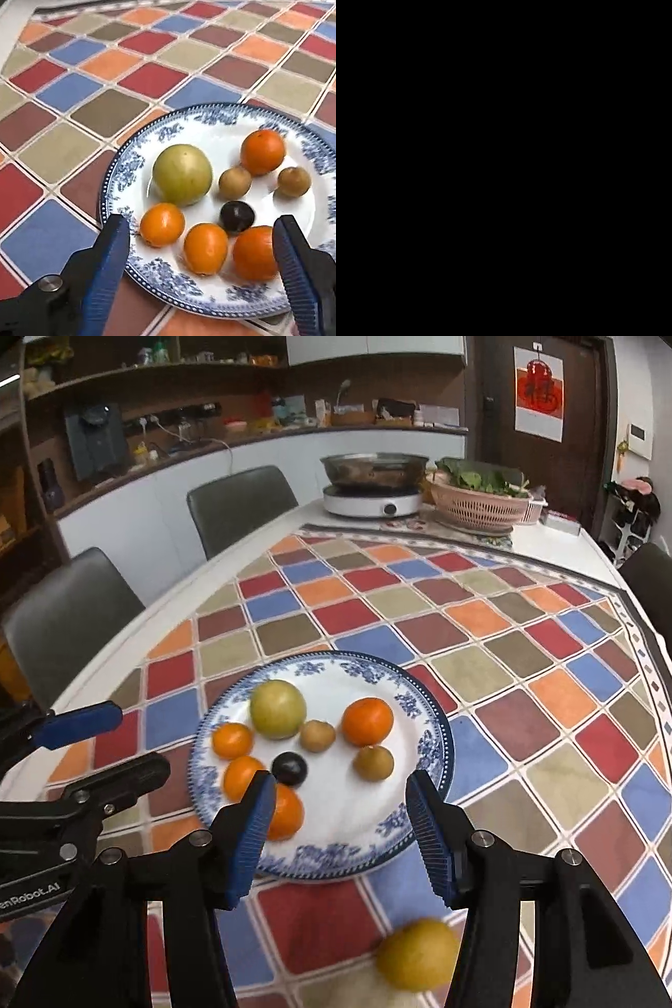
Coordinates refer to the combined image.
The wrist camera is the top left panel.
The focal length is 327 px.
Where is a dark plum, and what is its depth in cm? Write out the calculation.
Location: (237, 217)
Endpoints: (220, 216), (254, 216)
Size in pixels = 254 - 220 = 34 px
Real size ≈ 2.6 cm
Depth = focal length × real size / size in pixels = 327 × 2.6 / 34 = 25.0 cm
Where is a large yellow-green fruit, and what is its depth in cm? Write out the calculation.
Location: (181, 174)
Endpoints: (168, 147), (197, 200)
Size in pixels = √((197 - 168)² + (200 - 147)²) = 60 px
Real size ≈ 4.7 cm
Depth = focal length × real size / size in pixels = 327 × 4.7 / 60 = 25.6 cm
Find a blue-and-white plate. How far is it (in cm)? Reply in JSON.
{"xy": [332, 161], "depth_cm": 29.0}
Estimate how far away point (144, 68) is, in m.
0.422
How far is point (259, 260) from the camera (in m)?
0.201
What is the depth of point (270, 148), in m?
0.276
